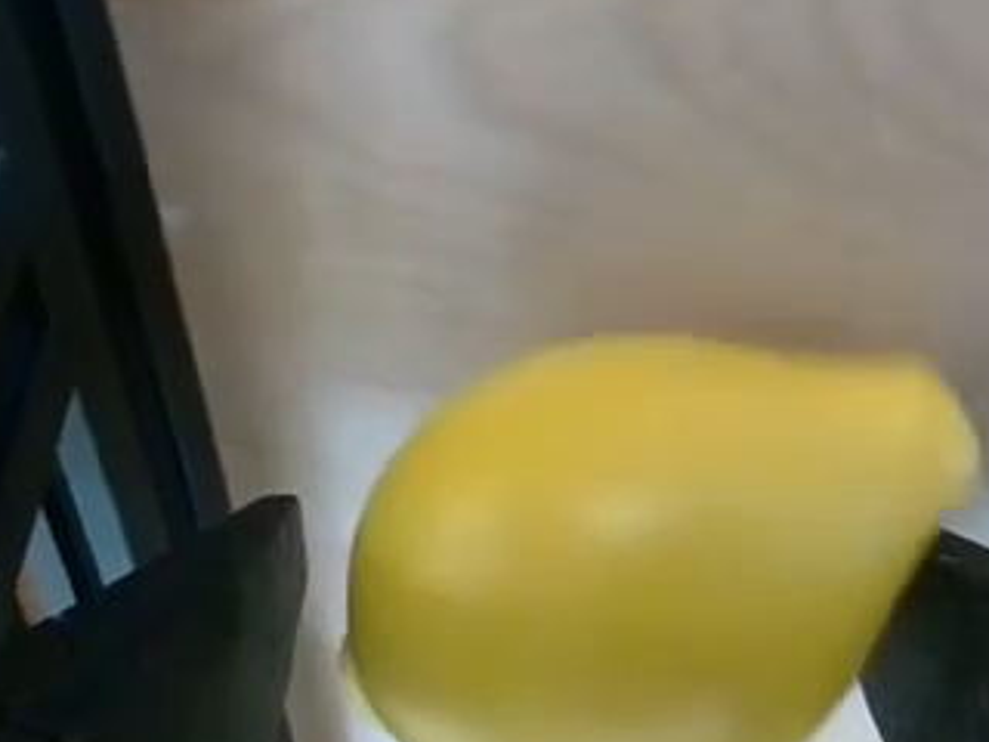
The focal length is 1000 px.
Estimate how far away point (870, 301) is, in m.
0.09
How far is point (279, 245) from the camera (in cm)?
11.7
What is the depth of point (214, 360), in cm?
13.1
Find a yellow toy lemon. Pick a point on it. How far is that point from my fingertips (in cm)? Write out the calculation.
Where the fingertips would meet: pixel (547, 534), depth ≈ 11.0 cm
Yellow toy lemon: pixel (653, 514), depth ≈ 8.6 cm
Ahead = object depth − fingertip depth = 8.6 − 11.0 = -2.4 cm
Right of the fingertips ≈ 0.7 cm
Down from the fingertips ≈ -0.6 cm
Straight-line distance = √(ahead² + right² + down²) = √((-2.4)² + 0.7² + (-0.6)²) = 2.6 cm
